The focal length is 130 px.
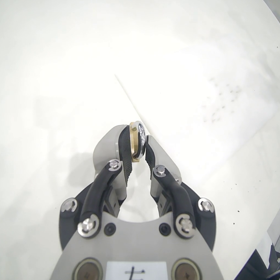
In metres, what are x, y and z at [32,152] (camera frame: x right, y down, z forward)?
(-0.122, 0.014, 0.144)

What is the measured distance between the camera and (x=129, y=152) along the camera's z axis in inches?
4.42

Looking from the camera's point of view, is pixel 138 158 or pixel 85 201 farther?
pixel 138 158

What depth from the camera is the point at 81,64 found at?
0.17 meters

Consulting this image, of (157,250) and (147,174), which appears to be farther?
(147,174)

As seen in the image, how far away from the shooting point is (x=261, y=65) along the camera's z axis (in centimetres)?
29.0

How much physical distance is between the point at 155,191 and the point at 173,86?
0.574ft

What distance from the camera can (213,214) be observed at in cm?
7.0

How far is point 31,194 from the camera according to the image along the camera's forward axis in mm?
138

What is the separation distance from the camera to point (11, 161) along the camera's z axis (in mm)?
137

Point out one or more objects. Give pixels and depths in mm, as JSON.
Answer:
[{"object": "lock", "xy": [135, 138], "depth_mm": 120}, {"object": "white label", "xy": [137, 272], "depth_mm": 46}]

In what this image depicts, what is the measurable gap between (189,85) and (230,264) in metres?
0.30

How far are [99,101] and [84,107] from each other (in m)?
0.02

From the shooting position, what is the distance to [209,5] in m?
0.27

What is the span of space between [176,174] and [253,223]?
247mm

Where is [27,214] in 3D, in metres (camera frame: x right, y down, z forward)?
(-0.123, 0.081, 0.134)

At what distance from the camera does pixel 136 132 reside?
0.398ft

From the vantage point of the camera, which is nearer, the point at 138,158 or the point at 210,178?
the point at 138,158
